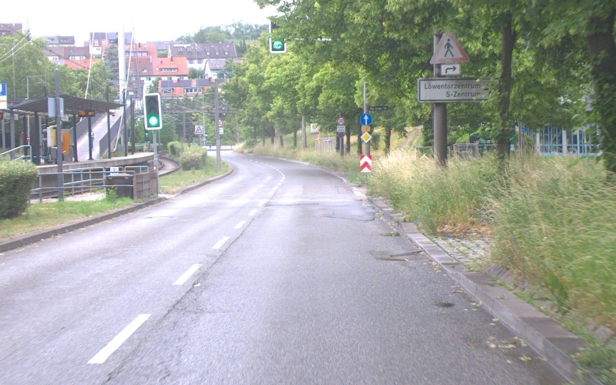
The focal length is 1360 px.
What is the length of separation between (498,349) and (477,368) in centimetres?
91

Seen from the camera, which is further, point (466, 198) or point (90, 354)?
point (466, 198)

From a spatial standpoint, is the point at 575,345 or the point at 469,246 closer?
the point at 575,345

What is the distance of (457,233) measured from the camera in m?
23.9

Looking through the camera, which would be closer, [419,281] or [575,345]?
[575,345]

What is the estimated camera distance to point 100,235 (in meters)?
25.7

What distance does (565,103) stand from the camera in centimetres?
3562

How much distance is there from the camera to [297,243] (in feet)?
76.6

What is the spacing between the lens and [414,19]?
2502 cm

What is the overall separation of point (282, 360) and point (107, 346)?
5.07 feet

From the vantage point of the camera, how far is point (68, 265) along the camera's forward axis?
61.7 ft

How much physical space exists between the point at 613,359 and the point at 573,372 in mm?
661

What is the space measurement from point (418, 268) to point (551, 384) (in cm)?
929

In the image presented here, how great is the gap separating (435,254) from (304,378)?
11.3 meters

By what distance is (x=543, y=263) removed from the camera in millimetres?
12964

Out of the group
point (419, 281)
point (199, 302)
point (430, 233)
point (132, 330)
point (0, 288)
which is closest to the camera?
point (132, 330)

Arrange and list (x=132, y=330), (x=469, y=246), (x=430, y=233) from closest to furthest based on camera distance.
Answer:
(x=132, y=330) → (x=469, y=246) → (x=430, y=233)

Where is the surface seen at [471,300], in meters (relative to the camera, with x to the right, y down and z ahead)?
(1.73, 1.13, 14.31)

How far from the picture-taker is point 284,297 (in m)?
14.5

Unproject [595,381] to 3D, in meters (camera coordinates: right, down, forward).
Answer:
(1.79, 1.17, 8.45)

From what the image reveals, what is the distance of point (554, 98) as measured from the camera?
34144 millimetres

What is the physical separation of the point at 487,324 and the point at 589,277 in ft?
5.45

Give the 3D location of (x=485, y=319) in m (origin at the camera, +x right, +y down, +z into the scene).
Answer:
(1.67, 1.19, 12.79)
